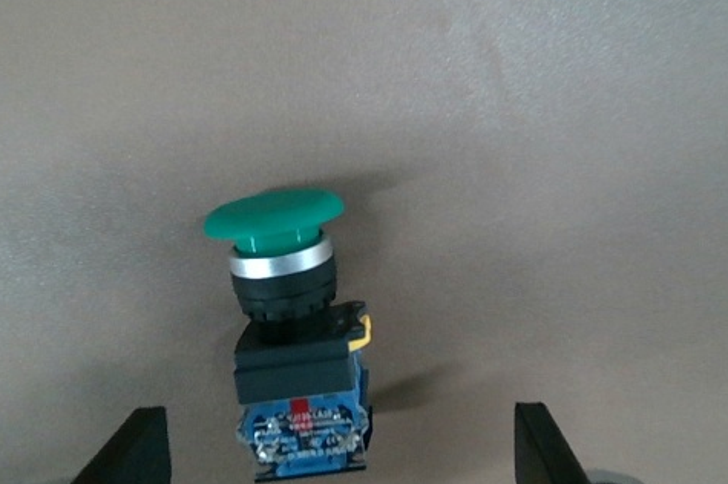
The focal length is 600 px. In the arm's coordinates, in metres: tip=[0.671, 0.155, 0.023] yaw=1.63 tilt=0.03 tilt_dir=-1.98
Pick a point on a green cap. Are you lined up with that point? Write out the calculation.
Green cap: pixel (270, 224)
Going straight down, the gripper lands at: (342, 410)
Gap right in the image ≈ -0.019 m
Gap up in the image ≈ 0.052 m
Image right, in the arm's axes = (cos(yaw), sin(yaw)) = (cos(1.63), sin(1.63)) = (-0.059, 0.998)
Image up, in the arm's axes = (-sin(yaw), cos(yaw)) = (-0.998, -0.059)
Move = gap right × image right + gap up × image up = -0.019 × (-0.059, 0.998) + 0.052 × (-0.998, -0.059) = (-0.051, -0.022) m
Goal = tip + move = (0.671, 0.155) + (-0.051, -0.022) = (0.620, 0.133) m
Length of the move = √((-0.051)² + (-0.022)²) = 0.056 m
Lined up (within 0.02 m)? 0.056 ≥ 0.02, so no
